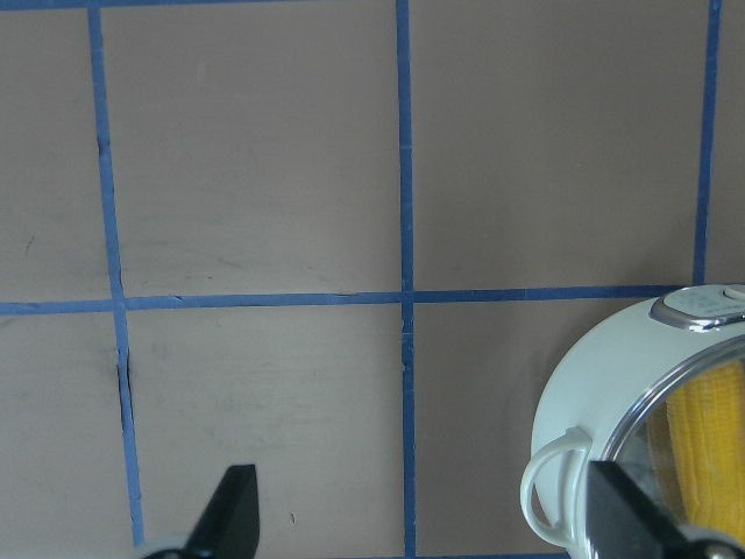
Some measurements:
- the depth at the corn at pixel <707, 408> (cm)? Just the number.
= 36.0
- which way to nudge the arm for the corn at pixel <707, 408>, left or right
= right
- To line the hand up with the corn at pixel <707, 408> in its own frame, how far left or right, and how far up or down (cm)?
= right by 21.0; down by 4.9
